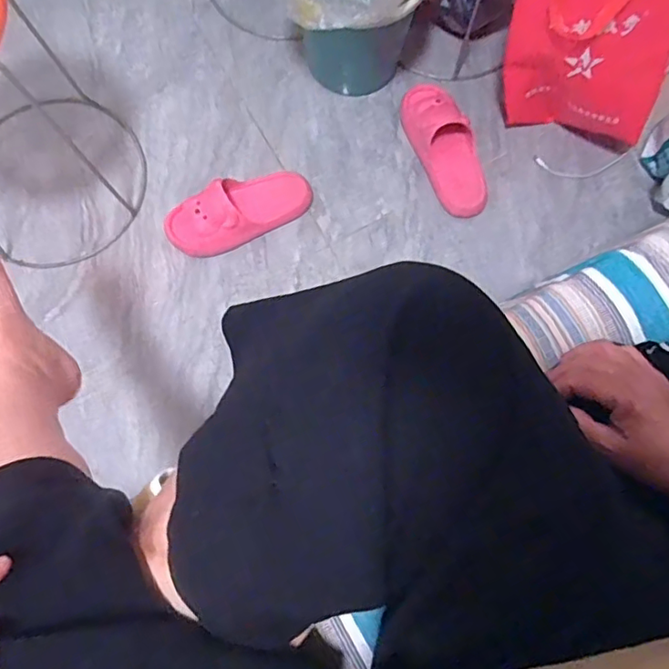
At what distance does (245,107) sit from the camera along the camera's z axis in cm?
114.4

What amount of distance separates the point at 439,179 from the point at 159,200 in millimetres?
546

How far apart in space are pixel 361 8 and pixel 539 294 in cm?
60.7

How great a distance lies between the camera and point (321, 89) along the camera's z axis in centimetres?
115.5

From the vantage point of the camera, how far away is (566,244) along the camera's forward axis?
1.082 m

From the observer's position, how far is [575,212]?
3.612 ft

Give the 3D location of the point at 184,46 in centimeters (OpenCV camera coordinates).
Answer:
(-32.6, -62.5, 119.3)

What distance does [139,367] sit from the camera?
96.9cm

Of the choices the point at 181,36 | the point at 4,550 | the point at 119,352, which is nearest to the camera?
the point at 4,550

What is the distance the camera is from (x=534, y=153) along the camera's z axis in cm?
110.6

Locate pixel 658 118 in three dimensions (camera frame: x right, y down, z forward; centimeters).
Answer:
(64.4, -43.0, 109.0)

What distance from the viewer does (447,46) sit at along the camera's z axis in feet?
3.821

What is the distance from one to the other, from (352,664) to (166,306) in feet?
2.378

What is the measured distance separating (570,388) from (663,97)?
3.184 feet

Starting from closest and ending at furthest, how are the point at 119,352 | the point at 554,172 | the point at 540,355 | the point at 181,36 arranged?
1. the point at 540,355
2. the point at 119,352
3. the point at 554,172
4. the point at 181,36

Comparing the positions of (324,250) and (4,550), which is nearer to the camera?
(4,550)

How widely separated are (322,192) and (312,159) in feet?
0.252

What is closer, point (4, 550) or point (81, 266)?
point (4, 550)

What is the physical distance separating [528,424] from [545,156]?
915 mm

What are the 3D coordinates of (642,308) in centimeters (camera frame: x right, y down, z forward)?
(27.0, -2.3, 48.1)

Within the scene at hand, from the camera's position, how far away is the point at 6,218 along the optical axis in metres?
1.070

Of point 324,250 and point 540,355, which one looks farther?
point 324,250

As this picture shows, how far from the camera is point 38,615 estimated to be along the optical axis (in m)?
0.279
